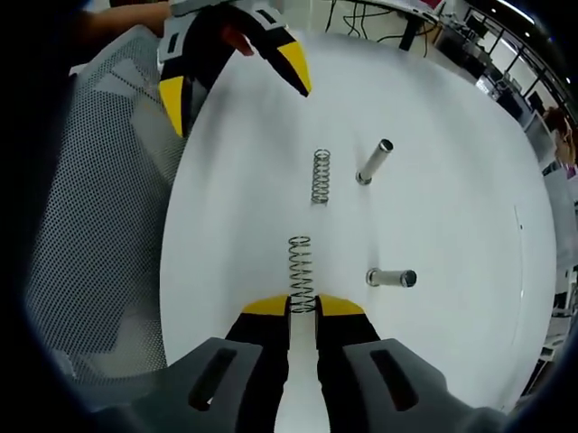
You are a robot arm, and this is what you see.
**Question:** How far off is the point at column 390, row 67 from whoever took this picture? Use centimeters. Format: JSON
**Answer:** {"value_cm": 27.0}

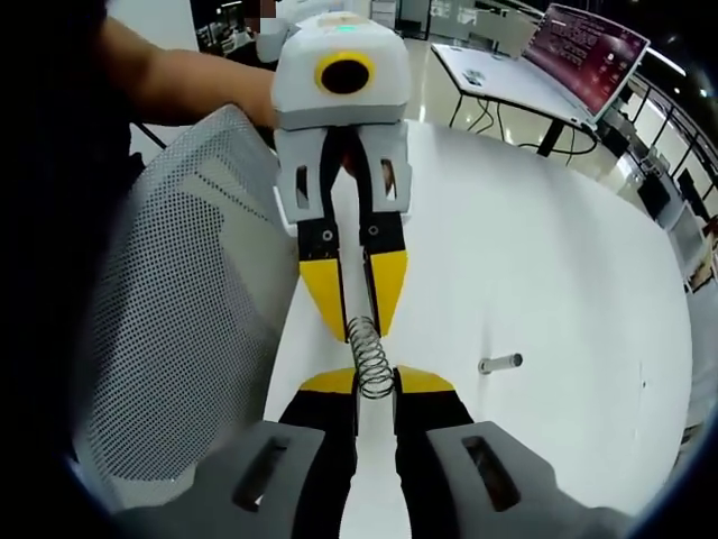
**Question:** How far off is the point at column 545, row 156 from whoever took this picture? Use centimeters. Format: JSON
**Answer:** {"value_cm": 45.6}

